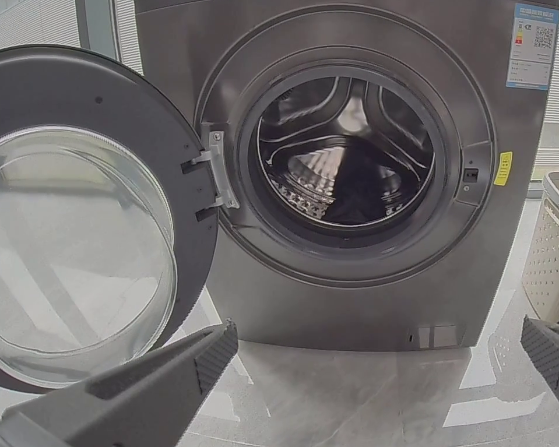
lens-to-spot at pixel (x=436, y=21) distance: 27.0cm
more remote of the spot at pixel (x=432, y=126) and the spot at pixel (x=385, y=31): the spot at pixel (x=432, y=126)
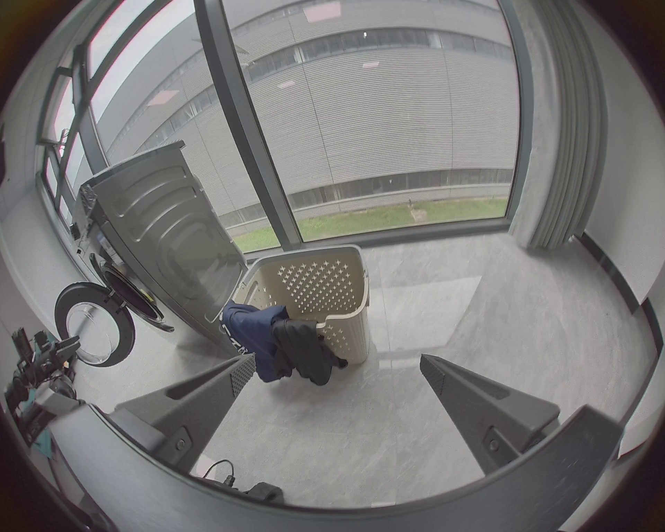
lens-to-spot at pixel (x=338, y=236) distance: 115.5cm
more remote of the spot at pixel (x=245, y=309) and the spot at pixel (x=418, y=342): the spot at pixel (x=418, y=342)
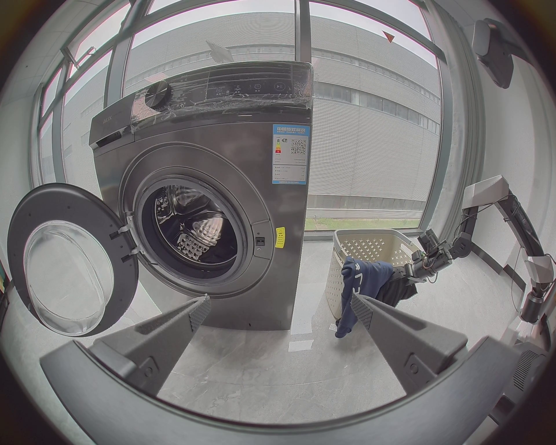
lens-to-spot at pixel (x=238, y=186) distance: 29.3cm
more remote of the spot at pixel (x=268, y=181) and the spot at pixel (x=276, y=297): the spot at pixel (x=276, y=297)
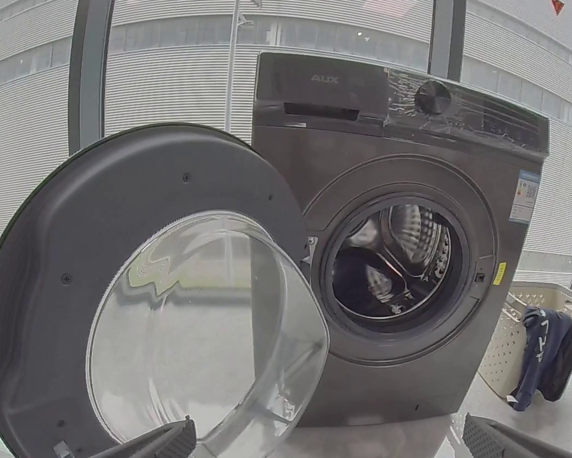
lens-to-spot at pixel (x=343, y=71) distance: 43.8cm
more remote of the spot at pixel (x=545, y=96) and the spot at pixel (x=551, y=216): the spot at pixel (x=551, y=216)
